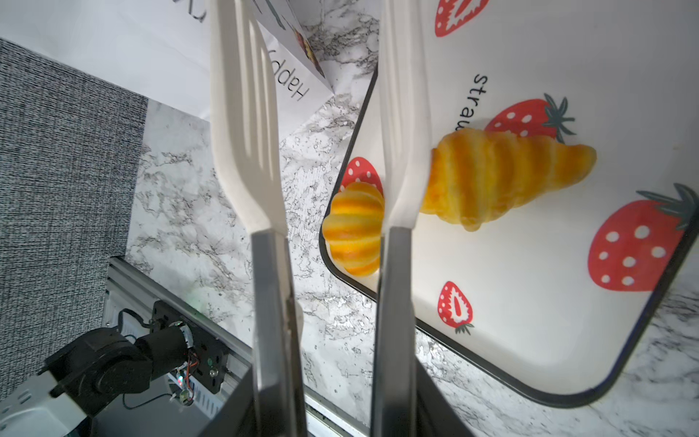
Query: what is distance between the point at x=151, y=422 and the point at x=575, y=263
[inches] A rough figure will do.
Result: around 27 in
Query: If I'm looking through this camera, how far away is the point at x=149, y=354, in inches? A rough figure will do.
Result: around 14 in
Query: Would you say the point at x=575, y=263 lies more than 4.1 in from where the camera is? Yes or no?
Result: yes
